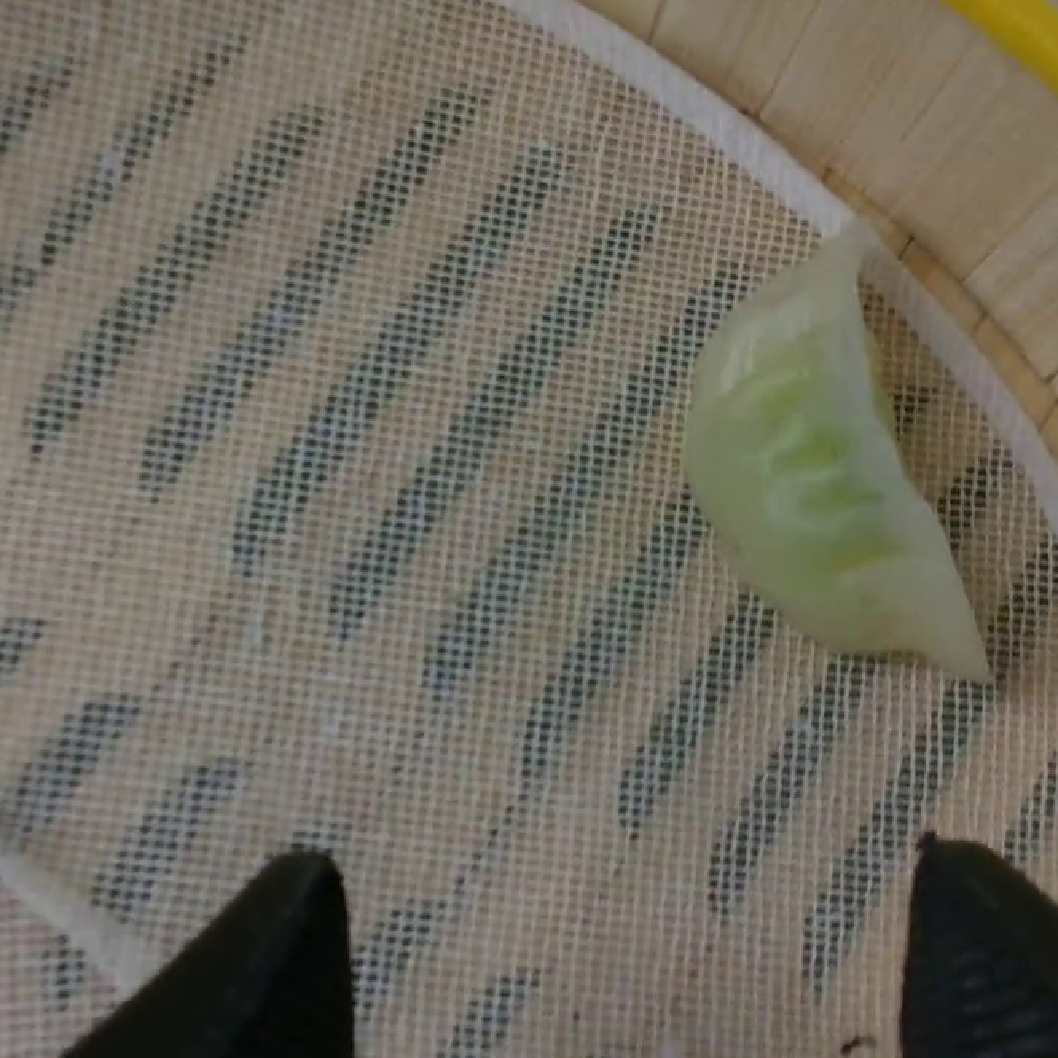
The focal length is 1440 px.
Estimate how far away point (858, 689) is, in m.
0.165
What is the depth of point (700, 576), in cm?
16.6
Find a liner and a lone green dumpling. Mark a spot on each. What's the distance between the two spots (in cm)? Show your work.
Liner: at (171, 461), depth: about 16.0 cm
Lone green dumpling: at (818, 491), depth: about 16.0 cm
Gap across the image: about 7.2 cm
Depth gap = 16.0 - 16.0 = 0.0 cm
Total distance = sqrt(gap across the image^2 + depth gap^2) = sqrt(7.2^2 + 0.0^2) = 7.2 cm
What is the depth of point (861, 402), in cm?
15.9
